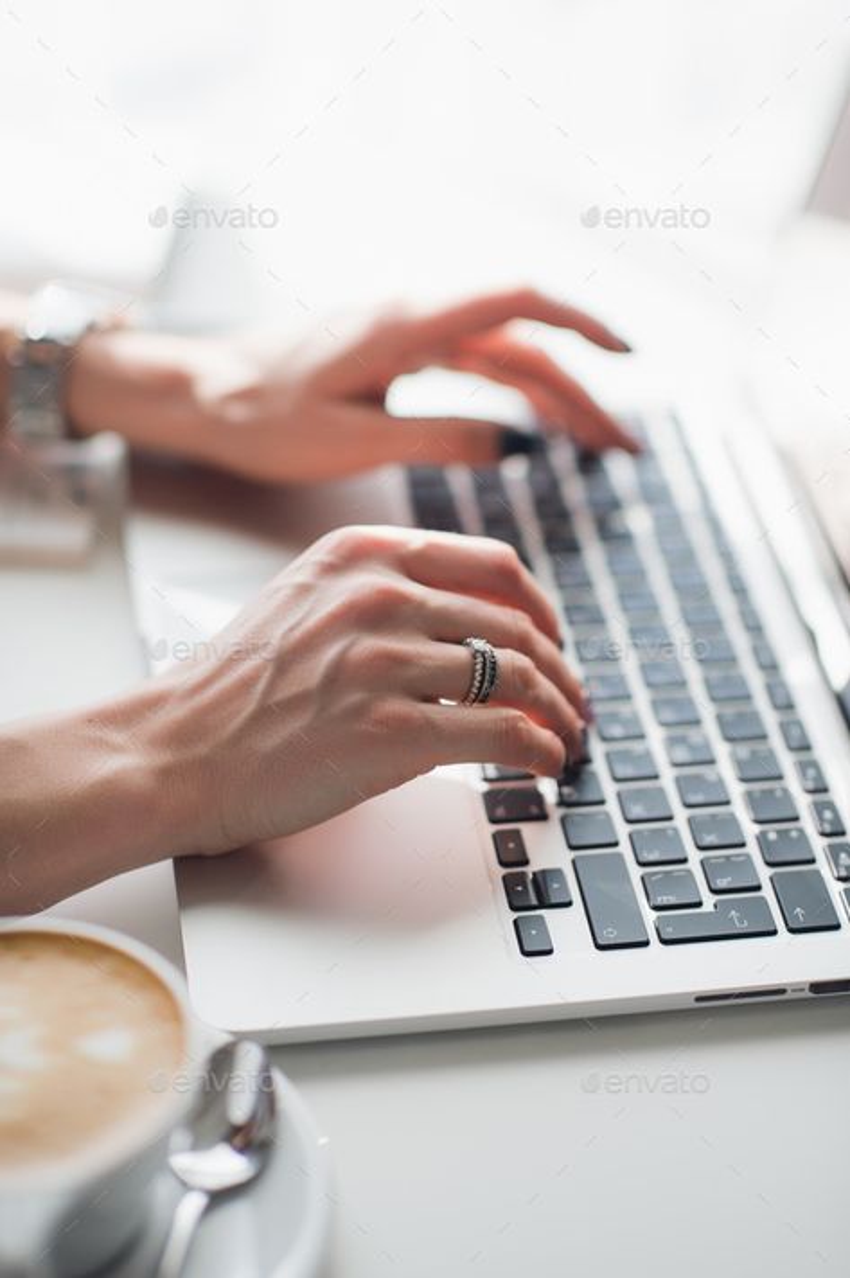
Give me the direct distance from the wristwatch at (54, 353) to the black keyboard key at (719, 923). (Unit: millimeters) About 326 mm.
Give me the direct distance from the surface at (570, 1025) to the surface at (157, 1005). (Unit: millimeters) About 130 mm.
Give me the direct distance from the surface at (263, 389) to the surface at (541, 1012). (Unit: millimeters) About 268 mm.
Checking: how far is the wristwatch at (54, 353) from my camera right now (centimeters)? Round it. About 77 cm.
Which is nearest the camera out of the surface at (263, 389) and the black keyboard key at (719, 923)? The black keyboard key at (719, 923).
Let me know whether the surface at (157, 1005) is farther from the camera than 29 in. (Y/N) N.
